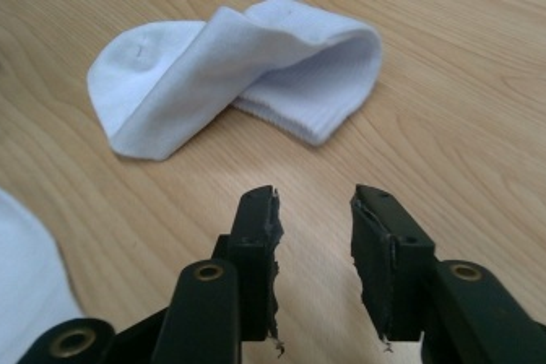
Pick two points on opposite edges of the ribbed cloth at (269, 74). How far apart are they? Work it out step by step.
Actual size ≈ 15.8 cm
Edge pixels: (90, 92), (378, 64)
Size in the image = √((378 - 90)² + (92 - 64)²) = 289 px
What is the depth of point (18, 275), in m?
0.16
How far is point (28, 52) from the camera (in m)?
0.24
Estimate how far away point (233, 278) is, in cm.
6.8
